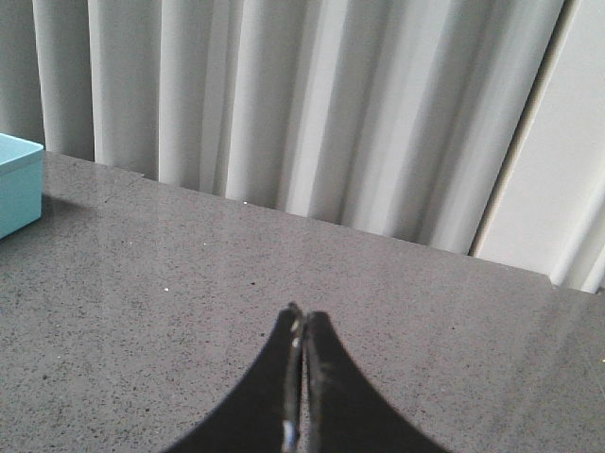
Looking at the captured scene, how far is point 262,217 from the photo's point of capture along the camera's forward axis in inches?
29.19

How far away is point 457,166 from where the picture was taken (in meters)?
0.696

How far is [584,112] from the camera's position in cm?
60.0

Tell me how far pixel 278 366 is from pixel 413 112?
2.035 ft

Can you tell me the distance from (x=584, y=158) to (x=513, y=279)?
0.193 meters

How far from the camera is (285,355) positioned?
89 mm

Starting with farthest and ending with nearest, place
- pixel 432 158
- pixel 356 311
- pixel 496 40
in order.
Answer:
pixel 432 158 > pixel 496 40 > pixel 356 311

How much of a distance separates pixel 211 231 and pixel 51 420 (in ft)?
1.112

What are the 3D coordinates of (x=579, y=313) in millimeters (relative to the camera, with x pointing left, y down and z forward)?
(-368, 131, 630)

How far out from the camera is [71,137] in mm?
827

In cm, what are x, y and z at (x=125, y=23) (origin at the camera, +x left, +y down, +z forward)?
(27.4, -29.4, 70.7)

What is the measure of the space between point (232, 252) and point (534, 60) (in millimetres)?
468

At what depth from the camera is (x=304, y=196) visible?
2.446 feet

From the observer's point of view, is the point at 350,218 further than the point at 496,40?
Yes

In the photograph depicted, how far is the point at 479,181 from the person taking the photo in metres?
0.678

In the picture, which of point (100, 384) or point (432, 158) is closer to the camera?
point (100, 384)

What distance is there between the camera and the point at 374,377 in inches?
18.75

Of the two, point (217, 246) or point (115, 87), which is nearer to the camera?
point (217, 246)

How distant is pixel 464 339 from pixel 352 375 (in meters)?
0.514

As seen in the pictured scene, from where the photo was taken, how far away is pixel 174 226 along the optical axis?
2.209 feet

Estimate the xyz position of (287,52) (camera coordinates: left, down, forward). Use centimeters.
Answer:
(2.7, -24.0, 67.9)

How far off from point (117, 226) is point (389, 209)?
1.324 feet

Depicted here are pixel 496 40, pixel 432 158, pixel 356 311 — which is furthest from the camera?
pixel 432 158
